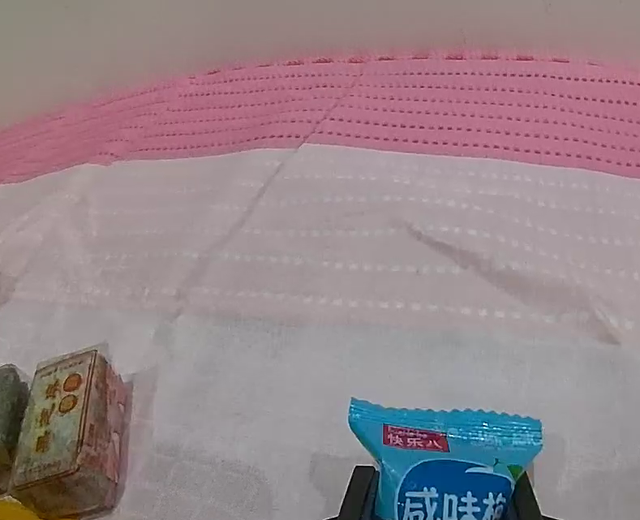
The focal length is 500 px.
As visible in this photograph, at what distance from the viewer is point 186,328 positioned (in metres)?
0.178

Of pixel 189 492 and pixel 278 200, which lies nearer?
pixel 189 492

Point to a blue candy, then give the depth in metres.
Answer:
[446,506], 0.090 metres

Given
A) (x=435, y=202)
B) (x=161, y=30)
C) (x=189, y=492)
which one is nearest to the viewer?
(x=189, y=492)

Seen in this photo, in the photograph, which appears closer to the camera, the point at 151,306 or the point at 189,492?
the point at 189,492

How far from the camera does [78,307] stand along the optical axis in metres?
0.206

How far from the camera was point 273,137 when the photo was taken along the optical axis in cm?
28.7

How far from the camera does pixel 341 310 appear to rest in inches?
6.59

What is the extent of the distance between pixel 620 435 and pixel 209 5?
413 millimetres

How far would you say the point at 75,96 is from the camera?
18.63 inches

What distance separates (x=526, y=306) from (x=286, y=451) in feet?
0.289

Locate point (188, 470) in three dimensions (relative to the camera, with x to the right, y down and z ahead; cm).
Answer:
(-4.0, 5.8, 13.3)

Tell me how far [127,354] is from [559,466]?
0.150 m

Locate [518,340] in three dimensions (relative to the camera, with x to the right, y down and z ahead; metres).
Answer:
(0.060, 0.024, 0.142)

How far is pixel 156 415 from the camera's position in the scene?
15.1 centimetres

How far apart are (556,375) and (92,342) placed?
0.560 ft

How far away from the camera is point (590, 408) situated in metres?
0.118

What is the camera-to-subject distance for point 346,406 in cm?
13.8
